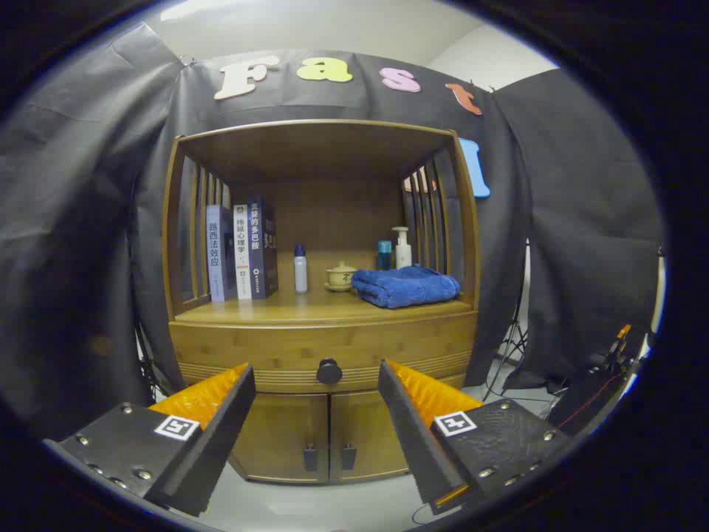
Farther one, the knob at [329, 371] or the small bottle at [300, 270]?
the small bottle
What's the depth to the spot at pixel [136, 175] in centimeters?
50.1 centimetres
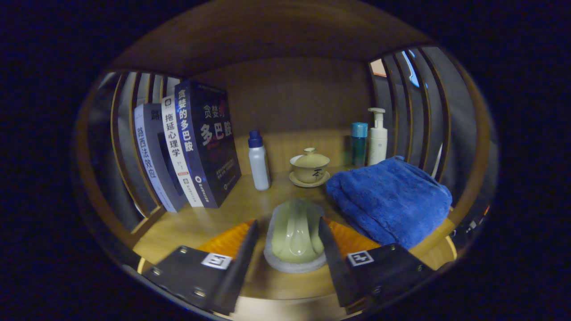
Farther one, the pale green spoon at [295, 233] or the wooden countertop at [214, 218]?
the wooden countertop
What's the depth to the lidded cup at [309, 167] in centimeters?
27.0 centimetres
